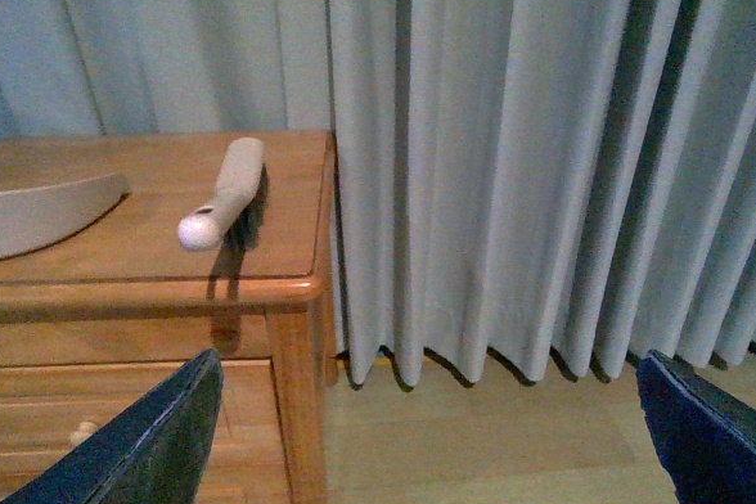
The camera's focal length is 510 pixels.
> Is the drawer located at (108, 341) less than 100 cm from where the fingers end? (yes/no)
yes
